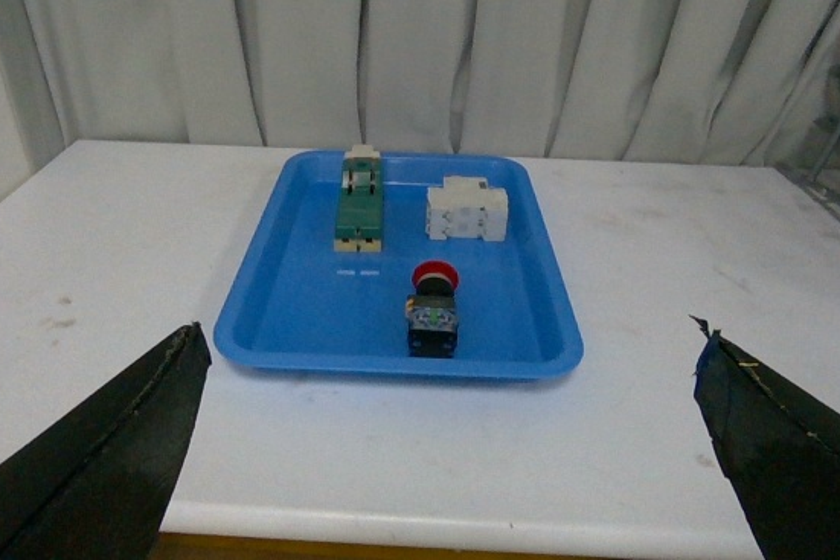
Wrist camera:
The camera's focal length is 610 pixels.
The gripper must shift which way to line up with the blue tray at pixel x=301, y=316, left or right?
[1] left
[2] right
[1] left

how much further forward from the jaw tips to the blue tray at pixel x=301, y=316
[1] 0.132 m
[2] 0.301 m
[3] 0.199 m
[2] 0.301 m

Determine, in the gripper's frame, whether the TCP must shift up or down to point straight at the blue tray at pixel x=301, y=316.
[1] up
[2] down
[2] down

